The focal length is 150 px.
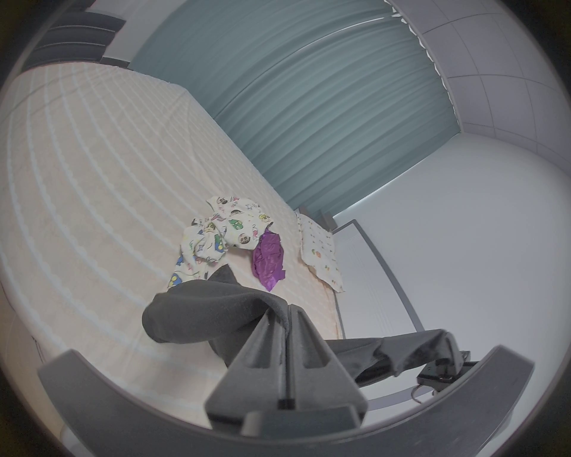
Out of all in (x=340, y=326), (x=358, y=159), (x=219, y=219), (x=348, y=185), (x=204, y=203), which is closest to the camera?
(x=219, y=219)

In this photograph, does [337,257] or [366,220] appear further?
[366,220]

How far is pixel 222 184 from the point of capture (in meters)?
0.673

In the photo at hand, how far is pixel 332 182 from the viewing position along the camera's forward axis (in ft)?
5.431

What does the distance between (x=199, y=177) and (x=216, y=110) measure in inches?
49.22

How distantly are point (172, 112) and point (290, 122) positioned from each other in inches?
42.29

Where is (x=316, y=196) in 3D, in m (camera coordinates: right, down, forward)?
(0.366, -0.367, 1.759)

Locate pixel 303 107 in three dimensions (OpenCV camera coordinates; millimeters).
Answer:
(182, -1157, 1241)

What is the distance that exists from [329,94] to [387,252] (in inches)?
59.50

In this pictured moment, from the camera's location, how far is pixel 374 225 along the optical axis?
4.279ft

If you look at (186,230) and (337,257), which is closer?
(186,230)

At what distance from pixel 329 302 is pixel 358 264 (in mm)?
389

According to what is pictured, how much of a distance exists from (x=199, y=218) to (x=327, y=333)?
80.6cm

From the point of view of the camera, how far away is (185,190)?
454 millimetres

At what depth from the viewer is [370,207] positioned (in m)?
1.517

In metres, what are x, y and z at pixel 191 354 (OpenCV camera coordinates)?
(-0.177, 0.239, 0.214)

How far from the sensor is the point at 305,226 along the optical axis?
127.2cm

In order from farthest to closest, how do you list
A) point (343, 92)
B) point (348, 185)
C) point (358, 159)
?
point (348, 185)
point (358, 159)
point (343, 92)

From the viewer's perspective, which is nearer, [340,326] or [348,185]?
[340,326]

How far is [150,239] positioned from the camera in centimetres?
28.3

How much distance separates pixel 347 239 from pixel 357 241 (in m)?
0.105

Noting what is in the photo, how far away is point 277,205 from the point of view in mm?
1169

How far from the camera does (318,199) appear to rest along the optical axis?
5.844ft
